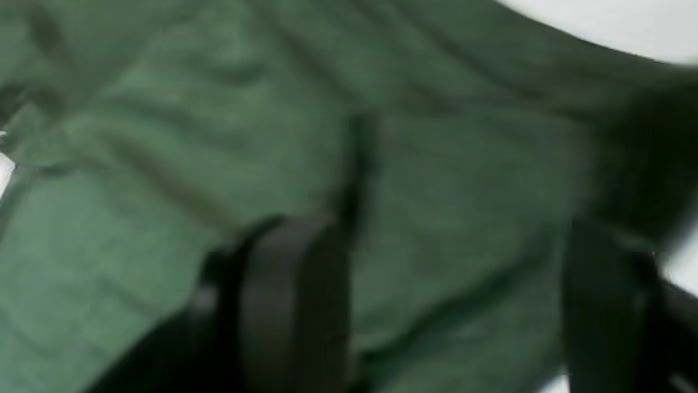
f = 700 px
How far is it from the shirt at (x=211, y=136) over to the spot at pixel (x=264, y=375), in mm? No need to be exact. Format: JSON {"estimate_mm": 237}
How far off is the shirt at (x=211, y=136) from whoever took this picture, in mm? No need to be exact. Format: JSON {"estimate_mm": 314}
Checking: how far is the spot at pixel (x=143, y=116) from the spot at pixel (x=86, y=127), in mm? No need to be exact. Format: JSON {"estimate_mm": 57}
